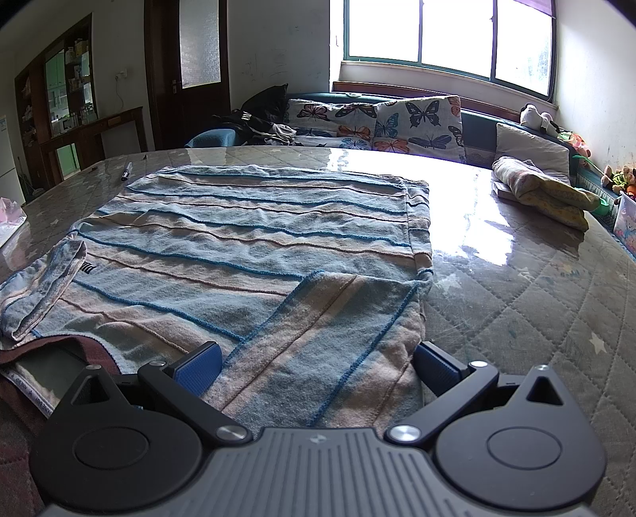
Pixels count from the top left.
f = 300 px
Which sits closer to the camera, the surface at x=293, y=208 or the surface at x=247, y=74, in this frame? the surface at x=293, y=208
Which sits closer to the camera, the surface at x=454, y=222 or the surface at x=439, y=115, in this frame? the surface at x=454, y=222
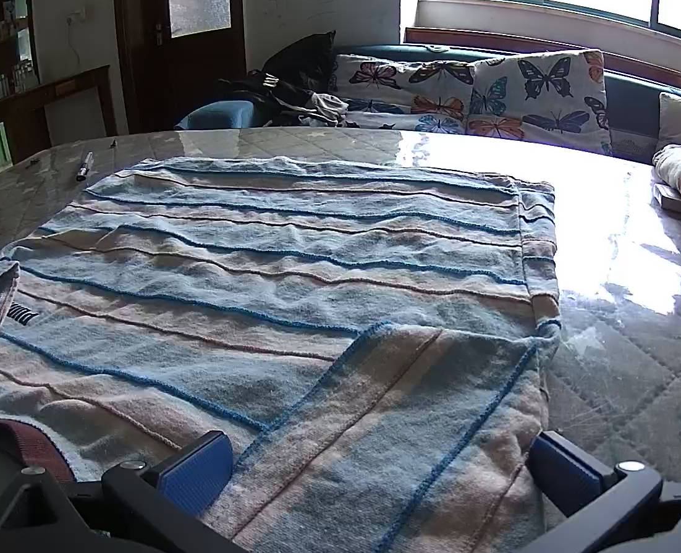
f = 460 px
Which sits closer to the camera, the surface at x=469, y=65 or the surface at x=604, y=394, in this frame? the surface at x=604, y=394
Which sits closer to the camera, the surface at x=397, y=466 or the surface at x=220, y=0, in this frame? the surface at x=397, y=466
